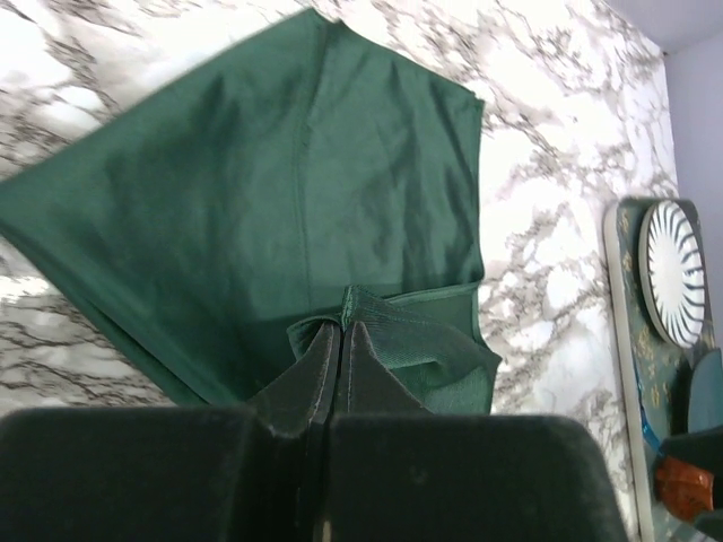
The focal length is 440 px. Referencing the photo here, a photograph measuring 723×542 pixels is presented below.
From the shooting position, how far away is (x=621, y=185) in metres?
0.564

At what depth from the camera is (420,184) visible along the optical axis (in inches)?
13.15

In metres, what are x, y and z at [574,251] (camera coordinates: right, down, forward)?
(0.226, -0.027, 0.474)

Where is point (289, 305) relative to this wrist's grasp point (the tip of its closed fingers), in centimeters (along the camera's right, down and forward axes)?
(-3.7, -0.2, 11.1)

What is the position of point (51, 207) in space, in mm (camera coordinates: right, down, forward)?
(-133, -29, 186)

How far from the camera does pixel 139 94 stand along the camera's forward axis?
220 millimetres

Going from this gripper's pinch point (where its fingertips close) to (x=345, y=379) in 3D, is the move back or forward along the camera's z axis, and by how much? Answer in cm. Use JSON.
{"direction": "back", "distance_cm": 5.4}

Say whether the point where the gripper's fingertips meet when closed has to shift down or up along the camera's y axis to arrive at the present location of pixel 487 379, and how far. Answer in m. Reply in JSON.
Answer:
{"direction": "down", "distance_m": 0.056}

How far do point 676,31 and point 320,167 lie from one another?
2.336 feet

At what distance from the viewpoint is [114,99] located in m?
0.213

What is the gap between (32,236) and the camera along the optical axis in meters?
0.182

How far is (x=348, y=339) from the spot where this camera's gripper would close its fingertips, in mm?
22

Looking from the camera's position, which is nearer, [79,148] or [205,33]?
[79,148]

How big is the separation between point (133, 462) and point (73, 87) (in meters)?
0.231

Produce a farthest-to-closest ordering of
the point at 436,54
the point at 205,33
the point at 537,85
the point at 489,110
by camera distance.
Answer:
the point at 537,85, the point at 489,110, the point at 436,54, the point at 205,33

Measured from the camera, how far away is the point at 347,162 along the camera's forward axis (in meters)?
0.295

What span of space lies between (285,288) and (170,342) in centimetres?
7.0

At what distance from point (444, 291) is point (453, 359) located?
0.223 ft

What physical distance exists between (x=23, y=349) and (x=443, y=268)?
261 mm

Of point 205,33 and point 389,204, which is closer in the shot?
point 205,33

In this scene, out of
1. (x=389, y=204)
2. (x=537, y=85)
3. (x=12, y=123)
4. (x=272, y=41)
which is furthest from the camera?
(x=537, y=85)

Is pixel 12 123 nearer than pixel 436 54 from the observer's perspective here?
Yes

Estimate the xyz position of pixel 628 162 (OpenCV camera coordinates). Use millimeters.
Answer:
(351, -152, 582)

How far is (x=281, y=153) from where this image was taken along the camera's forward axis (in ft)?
0.864

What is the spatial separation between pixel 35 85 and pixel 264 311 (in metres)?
0.148

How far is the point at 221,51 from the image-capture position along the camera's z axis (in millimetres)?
248

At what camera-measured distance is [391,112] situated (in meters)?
0.322
